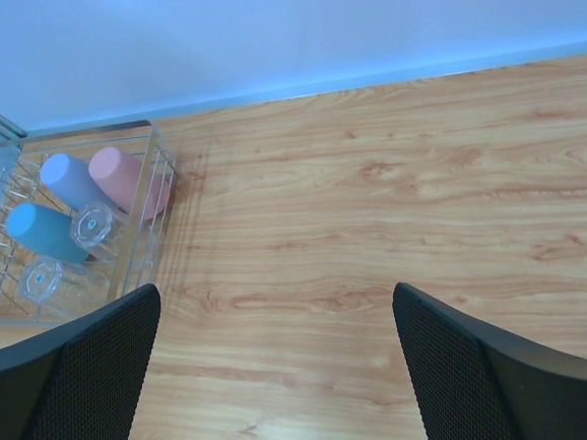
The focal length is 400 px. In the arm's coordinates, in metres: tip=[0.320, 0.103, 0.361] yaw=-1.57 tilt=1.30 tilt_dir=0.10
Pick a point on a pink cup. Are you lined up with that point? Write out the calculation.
Pink cup: at (115, 170)
Where the gripper would land, going straight down: (374, 378)
Gap right in the picture ≈ -0.302 m
Gap up in the picture ≈ 0.259 m
Picture right, in the arm's axes = (cos(yaw), sin(yaw)) = (cos(-1.57), sin(-1.57)) = (0.001, -1.000)
Picture up, in the arm's axes = (-sin(yaw), cos(yaw)) = (1.000, 0.001)
Move = gap right × picture right + gap up × picture up = -0.302 × (0.001, -1.000) + 0.259 × (1.000, 0.001) = (0.259, 0.302) m
New position = tip + move = (0.320, 0.103) + (0.259, 0.302) = (0.579, 0.405) m
Distance to move = √(0.259² + 0.302²) = 0.398 m
Lined up (within 0.02 m)? 0.398 ≥ 0.02, so no
